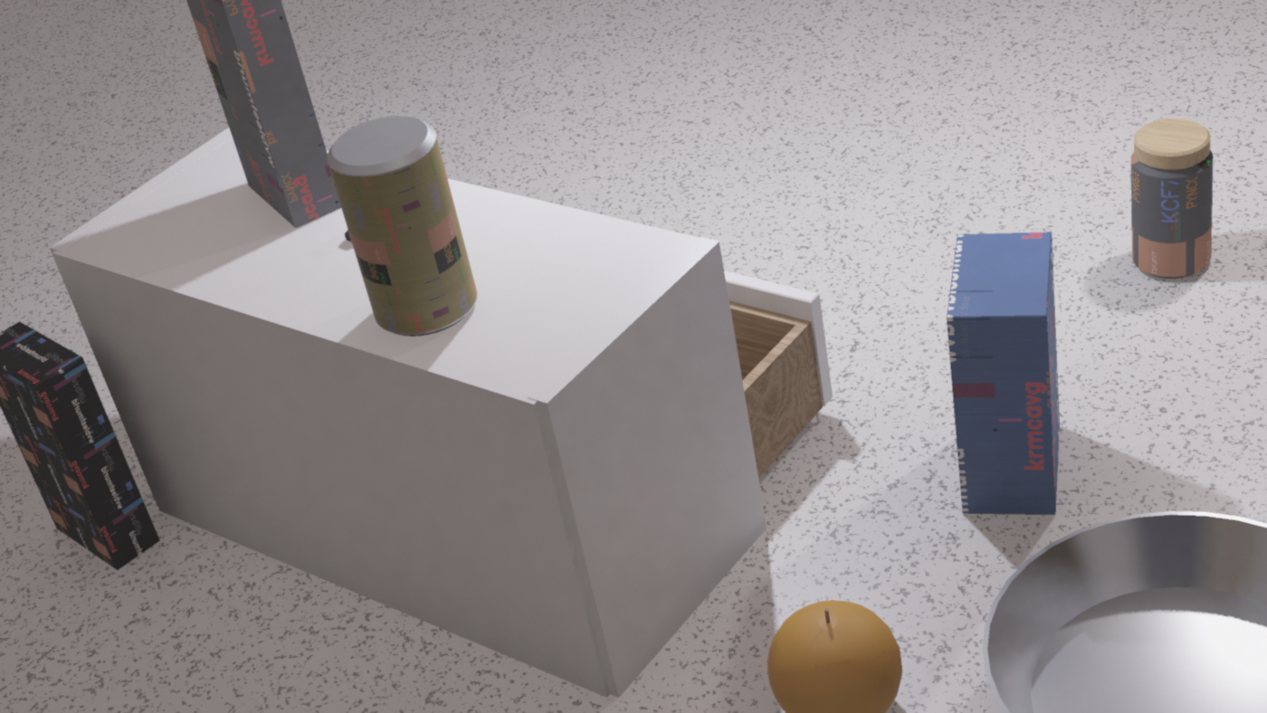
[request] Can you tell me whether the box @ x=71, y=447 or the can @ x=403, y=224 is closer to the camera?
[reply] can
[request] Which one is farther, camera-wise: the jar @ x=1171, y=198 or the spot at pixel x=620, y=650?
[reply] jar @ x=1171, y=198
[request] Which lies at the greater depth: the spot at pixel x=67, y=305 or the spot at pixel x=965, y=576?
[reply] spot at pixel x=67, y=305
